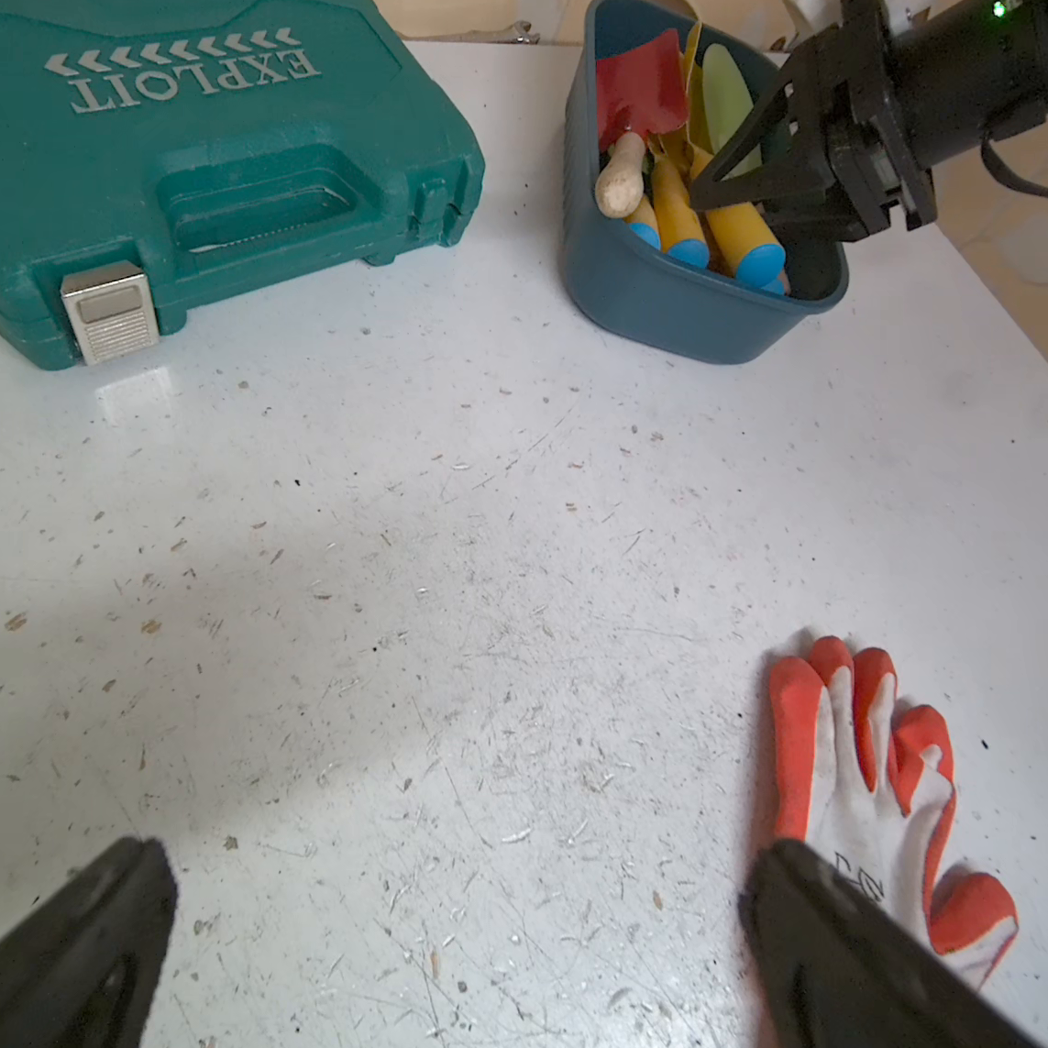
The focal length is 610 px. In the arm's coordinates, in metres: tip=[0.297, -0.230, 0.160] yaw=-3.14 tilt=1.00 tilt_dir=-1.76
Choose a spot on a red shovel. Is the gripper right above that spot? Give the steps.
Red shovel: at (643, 101)
Spot straight below the gripper: (340, 877)
Offset right in the image ≈ 0.140 m
Offset up in the image ≈ 0.397 m
Image right, in the arm's axes = (cos(yaw), sin(yaw)) = (cos(-3.14), sin(-3.14)) = (-1.000, -0.002)
Image up, in the arm's axes = (-sin(yaw), cos(yaw)) = (0.002, -1.000)
Move = offset right * image right + offset up * image up = 0.140 * (-1.000, -0.002) + 0.397 * (0.002, -1.000) = (-0.139, -0.397) m
Target = tip + move = (0.297, -0.230) + (-0.139, -0.397) = (0.158, -0.627) m
Distance to move = sqrt((-0.139)^2 + (-0.397)^2) = 0.421 m
Lined up (within 0.02 m)? 0.421 >= 0.02, so no
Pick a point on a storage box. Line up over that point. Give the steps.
Storage box: at (160, 139)
Spot straight below the gripper: (340, 877)
Offset right in the image ≈ -0.110 m
Offset up in the image ≈ 0.261 m
Image right, in the arm's axes = (cos(yaw), sin(yaw)) = (cos(-3.14), sin(-3.14)) = (-1.000, -0.002)
Image up, in the arm's axes = (-sin(yaw), cos(yaw)) = (0.002, -1.000)
Move = offset right * image right + offset up * image up = -0.110 * (-1.000, -0.002) + 0.261 * (0.002, -1.000) = (0.111, -0.261) m
Target = tip + move = (0.297, -0.230) + (0.111, -0.261) = (0.408, -0.491) m
Distance to move = sqrt(0.111^2 + (-0.261)^2) = 0.284 m
Lined up already (within 0.02 m)? 0.284 >= 0.02, so no
